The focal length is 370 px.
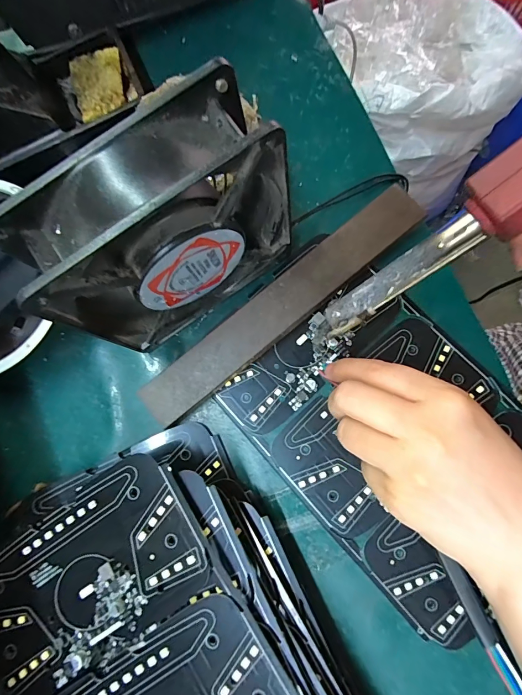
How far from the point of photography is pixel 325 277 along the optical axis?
0.766ft

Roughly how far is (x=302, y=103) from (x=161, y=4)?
0.123 metres

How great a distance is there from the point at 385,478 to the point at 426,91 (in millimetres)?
544

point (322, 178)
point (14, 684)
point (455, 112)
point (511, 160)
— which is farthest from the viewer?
point (455, 112)

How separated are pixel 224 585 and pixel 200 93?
21.9 cm

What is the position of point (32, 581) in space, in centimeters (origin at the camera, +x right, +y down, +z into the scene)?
(-12.3, 12.6, 20.1)

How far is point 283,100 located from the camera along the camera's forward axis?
0.269m

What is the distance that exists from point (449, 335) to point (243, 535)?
0.565 feet

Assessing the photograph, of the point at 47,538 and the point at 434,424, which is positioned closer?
the point at 434,424

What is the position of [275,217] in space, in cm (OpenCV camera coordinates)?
(0.8, -7.4, 21.2)

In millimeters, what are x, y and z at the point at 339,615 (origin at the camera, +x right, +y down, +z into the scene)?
(46, 158, 220)

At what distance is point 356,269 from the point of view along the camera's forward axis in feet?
0.766

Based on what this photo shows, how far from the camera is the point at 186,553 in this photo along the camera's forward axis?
0.188 m

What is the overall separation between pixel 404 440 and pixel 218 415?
0.397 ft

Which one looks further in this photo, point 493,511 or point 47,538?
point 47,538

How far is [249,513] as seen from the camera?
8.45 inches

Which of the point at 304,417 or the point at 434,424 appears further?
the point at 304,417

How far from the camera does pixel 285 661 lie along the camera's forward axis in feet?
0.589

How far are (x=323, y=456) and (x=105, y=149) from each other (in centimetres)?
19.6

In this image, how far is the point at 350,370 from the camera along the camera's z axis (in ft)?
0.685

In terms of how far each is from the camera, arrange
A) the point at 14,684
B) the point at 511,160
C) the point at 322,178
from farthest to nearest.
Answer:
the point at 322,178
the point at 14,684
the point at 511,160

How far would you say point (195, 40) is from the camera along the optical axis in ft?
0.928

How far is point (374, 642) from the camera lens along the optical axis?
0.709ft
